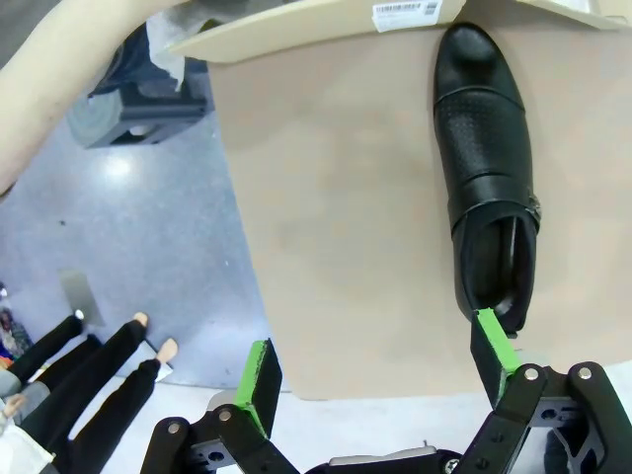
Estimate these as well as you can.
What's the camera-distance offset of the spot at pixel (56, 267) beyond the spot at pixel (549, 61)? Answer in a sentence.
The camera's distance to the spot at pixel (56, 267) is greater than its distance to the spot at pixel (549, 61) by 59.6in.
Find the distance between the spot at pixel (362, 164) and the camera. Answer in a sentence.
In this image, the depth of the spot at pixel (362, 164) is roughly 13.3in.
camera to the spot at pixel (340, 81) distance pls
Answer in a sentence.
The spot at pixel (340, 81) lies at roughly 12.3in from the camera.
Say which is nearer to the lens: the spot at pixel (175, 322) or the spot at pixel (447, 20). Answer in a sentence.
Measured from the camera, the closer of the spot at pixel (175, 322) and the spot at pixel (447, 20) is the spot at pixel (447, 20).
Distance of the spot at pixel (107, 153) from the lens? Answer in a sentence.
Relative to the camera, the spot at pixel (107, 153) sits at a depth of 56.0in.
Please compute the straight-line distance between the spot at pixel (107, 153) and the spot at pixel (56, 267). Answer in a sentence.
The estimated distance from the spot at pixel (56, 267) to the spot at pixel (107, 153) is 36.1in.
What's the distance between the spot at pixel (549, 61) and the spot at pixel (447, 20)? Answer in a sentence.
A string stretched from the spot at pixel (549, 61) to the spot at pixel (447, 20) would measure 4.6in.
